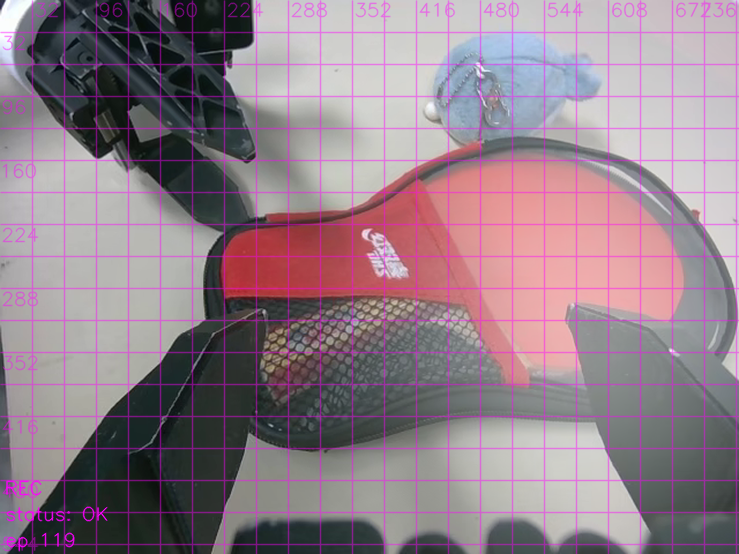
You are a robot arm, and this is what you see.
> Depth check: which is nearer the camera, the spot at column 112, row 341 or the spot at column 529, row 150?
The spot at column 112, row 341
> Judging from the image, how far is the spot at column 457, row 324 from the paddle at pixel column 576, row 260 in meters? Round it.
About 0.09 meters
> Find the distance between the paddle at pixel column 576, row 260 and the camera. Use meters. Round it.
About 0.23 meters
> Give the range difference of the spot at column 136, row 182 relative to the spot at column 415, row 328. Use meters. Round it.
About 0.08 meters
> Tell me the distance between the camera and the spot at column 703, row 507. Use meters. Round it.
About 0.06 meters
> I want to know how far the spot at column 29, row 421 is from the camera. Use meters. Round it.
About 0.18 meters
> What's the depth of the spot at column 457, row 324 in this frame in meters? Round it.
About 0.18 meters
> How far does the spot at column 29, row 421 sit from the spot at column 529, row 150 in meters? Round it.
About 0.28 meters
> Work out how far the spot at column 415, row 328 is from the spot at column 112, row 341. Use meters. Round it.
About 0.14 meters
